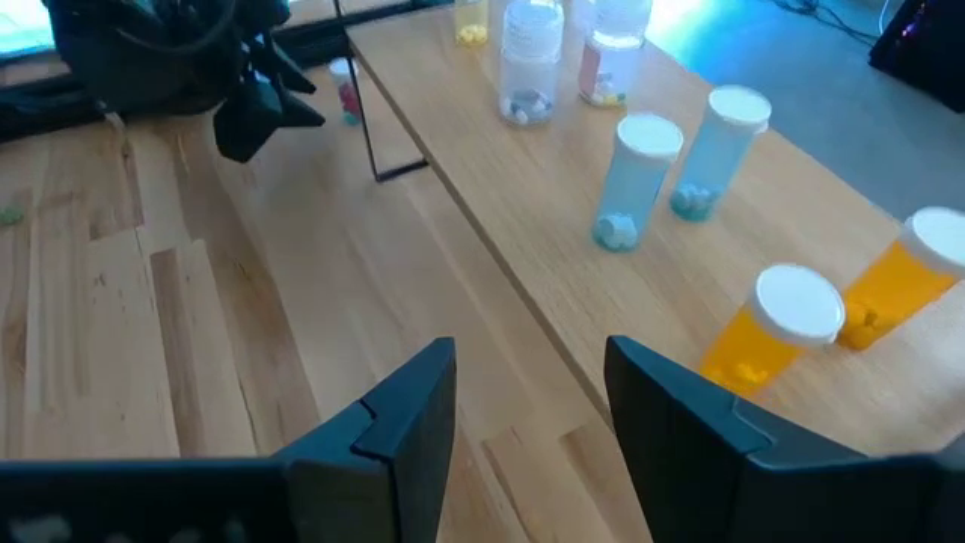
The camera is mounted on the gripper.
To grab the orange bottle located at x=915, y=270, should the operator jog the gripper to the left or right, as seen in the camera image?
Right
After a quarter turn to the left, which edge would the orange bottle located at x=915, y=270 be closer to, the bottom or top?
Top
